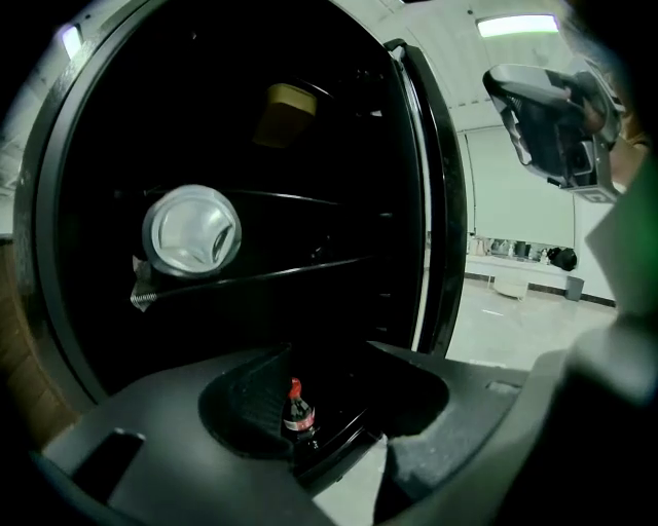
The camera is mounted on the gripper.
Estimate the distance between the camera and pixel (x=473, y=253). Tell me briefly.
The camera is 7.0 ft from pixel (x=473, y=253).
